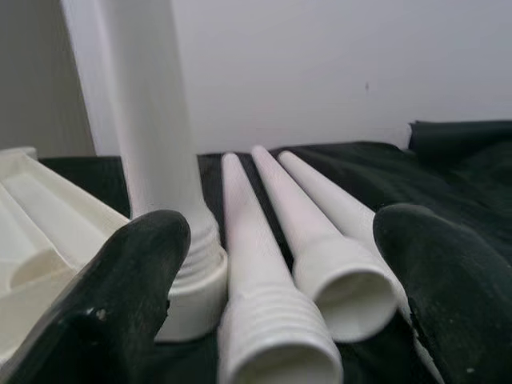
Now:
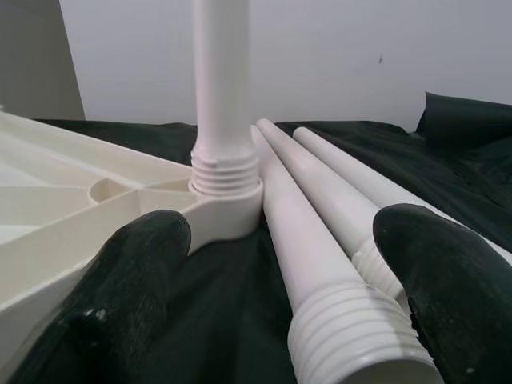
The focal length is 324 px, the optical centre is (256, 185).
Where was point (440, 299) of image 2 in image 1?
on the gripper
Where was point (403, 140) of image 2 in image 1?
[396, 156]
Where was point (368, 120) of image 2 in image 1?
[362, 140]
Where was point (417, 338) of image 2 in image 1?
[411, 306]
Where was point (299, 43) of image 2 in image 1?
[292, 76]
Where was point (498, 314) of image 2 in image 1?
on the gripper
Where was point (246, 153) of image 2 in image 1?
moved
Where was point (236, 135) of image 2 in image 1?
moved
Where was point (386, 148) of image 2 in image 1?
[381, 165]
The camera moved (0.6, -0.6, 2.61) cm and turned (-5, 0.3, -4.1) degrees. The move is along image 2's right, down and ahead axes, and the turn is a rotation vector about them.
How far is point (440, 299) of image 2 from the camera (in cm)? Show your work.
In image 1: it moves with the camera, so can't triangulate
Estimated depth ≈ 6.7 cm
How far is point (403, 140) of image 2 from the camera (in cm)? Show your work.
In image 1: (396, 156)
Lens distortion: small
With the camera's turn undone = (396, 156) rotated by (5, -0.3, 4.1) degrees = (398, 137)
Parallax in x = 398 - 403 = -5 px, too small to triangulate
Estimated depth ≈ 40.9 cm
